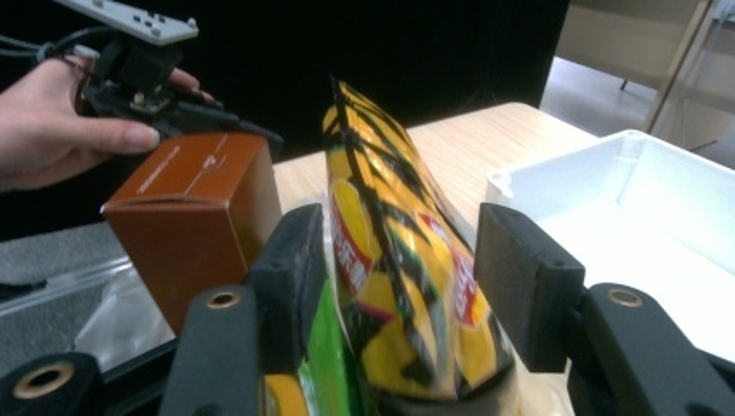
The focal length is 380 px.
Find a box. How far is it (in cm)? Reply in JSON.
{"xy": [193, 212], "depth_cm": 13.8}
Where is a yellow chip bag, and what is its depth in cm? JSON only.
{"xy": [430, 345], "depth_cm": 10.0}
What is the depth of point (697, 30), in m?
1.264
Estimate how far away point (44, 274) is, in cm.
125.0
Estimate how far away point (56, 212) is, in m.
1.213
